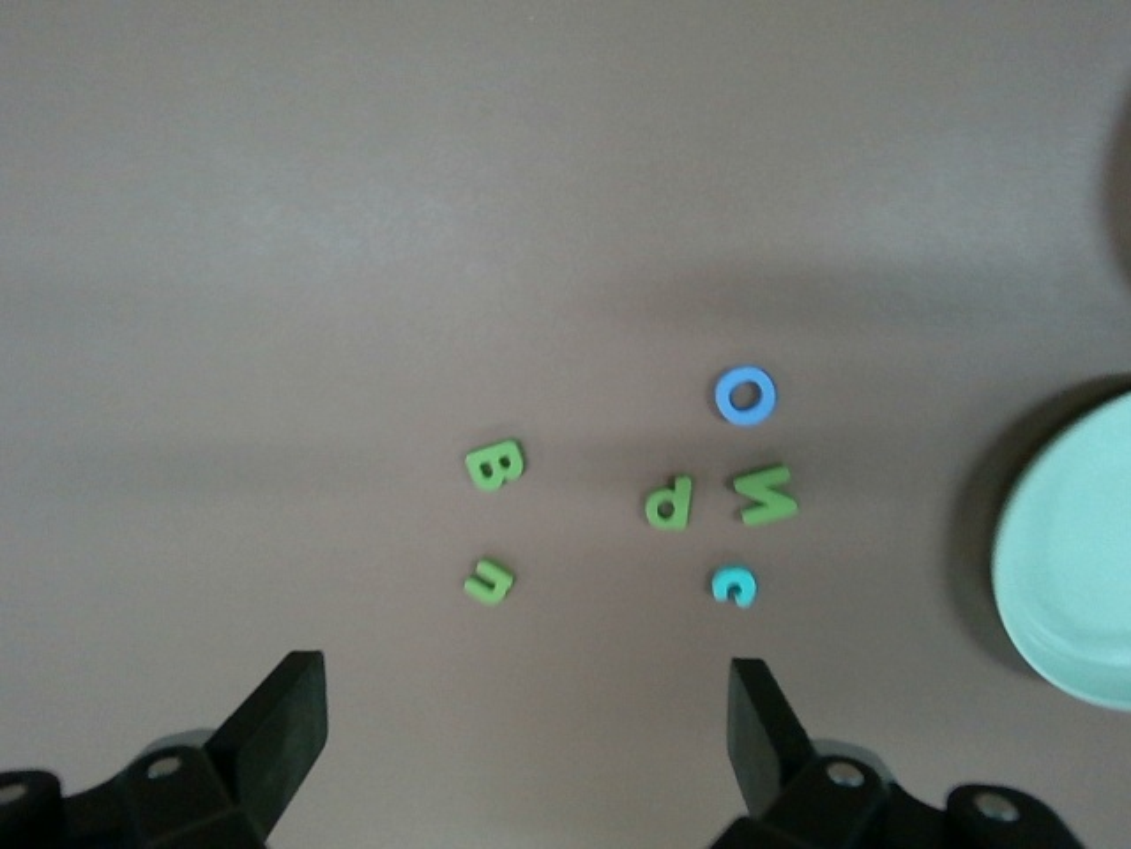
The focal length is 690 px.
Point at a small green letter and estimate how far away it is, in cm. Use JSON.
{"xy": [497, 464], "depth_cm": 39.6}
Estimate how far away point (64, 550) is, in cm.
42.3
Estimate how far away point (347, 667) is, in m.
0.438
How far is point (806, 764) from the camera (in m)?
0.111
